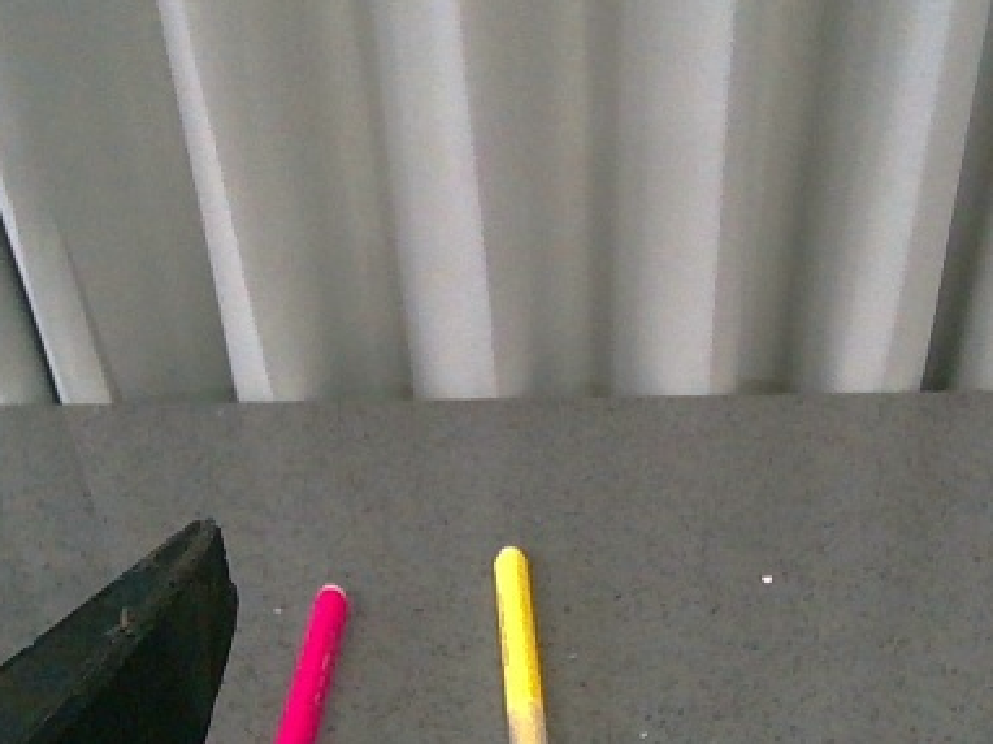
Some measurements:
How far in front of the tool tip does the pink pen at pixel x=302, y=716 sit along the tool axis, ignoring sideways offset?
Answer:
0.212 meters
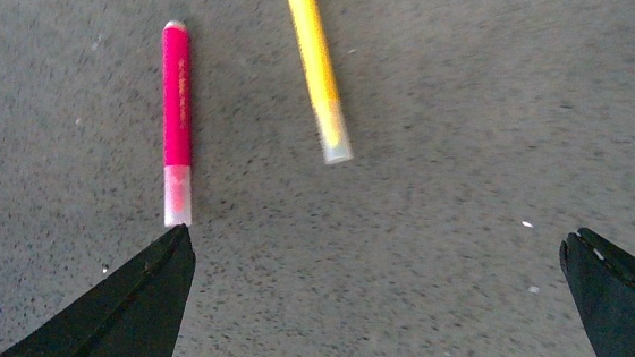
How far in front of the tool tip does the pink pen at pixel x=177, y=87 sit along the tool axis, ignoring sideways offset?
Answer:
0.198 meters
